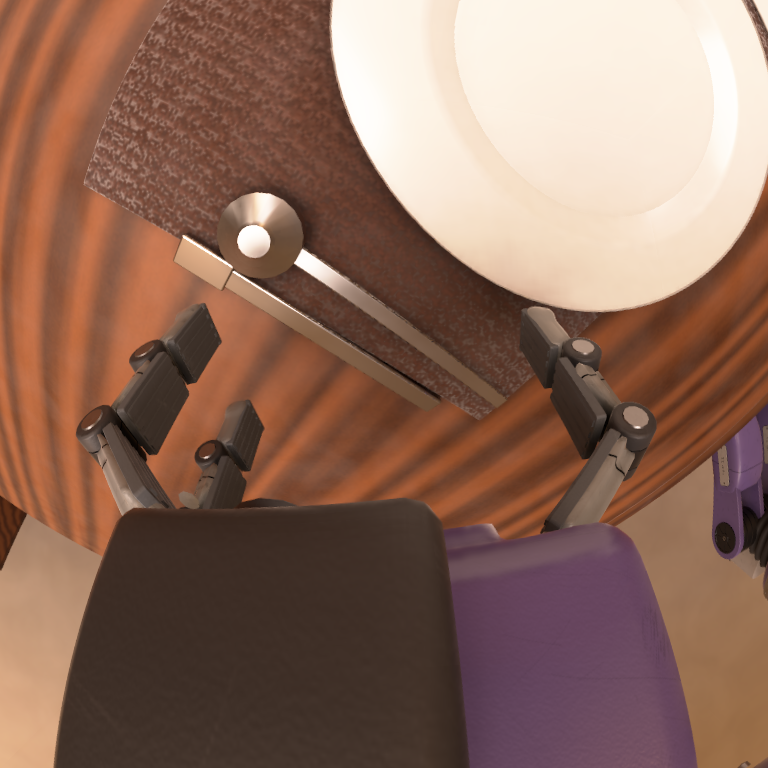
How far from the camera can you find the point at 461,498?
1.041ft

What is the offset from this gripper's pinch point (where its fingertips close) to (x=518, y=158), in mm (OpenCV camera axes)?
(67, -89, -16)

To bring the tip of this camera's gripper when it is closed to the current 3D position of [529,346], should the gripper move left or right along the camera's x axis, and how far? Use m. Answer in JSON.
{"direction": "right", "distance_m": 0.064}

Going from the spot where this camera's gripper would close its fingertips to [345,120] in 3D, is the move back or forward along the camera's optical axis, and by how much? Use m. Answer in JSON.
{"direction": "back", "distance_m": 0.022}

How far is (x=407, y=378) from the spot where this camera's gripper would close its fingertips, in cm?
7.8

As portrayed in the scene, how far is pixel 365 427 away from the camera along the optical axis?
255 millimetres

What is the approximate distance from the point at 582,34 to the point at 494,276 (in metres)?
0.136

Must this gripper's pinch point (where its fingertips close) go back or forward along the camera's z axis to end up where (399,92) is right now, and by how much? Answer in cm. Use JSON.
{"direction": "back", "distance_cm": 4.2}

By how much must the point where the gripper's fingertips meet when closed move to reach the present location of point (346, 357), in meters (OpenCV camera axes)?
(-0.017, 0.000, 0.058)

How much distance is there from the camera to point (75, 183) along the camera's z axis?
0.433 feet

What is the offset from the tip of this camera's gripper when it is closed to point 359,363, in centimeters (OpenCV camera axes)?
(-1.0, 0.3, 6.1)

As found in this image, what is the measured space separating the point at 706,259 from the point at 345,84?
0.219 meters

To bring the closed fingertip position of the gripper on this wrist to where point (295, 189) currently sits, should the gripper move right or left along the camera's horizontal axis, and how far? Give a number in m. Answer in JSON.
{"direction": "left", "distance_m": 0.037}

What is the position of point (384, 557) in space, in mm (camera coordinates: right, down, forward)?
(0, 11, 22)

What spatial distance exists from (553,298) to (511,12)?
146 mm

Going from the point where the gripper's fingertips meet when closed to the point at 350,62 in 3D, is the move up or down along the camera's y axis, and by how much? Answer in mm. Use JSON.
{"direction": "up", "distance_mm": 111}

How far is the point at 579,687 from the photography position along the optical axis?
0.081 ft

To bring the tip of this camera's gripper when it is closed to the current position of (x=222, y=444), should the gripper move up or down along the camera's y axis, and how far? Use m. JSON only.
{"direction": "down", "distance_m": 0.042}

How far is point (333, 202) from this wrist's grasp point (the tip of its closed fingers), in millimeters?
74

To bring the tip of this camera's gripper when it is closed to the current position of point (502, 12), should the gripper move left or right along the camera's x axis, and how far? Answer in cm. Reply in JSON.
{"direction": "right", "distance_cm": 5.6}
